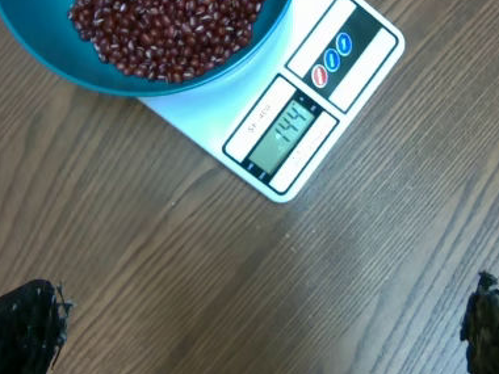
Operator: Project the fingertip-to-scale seen at [268, 118] vector onto the approach axis: how long is it?
Robot: 20.9 cm.
Operator: Forward gap along the approach axis between gripper tips and the display seen at [280, 141]?
Robot: 20.3 cm.
Operator: What side-to-side motion aligns the claw with the display seen at [280, 141]?
Robot: Right by 0.8 cm.
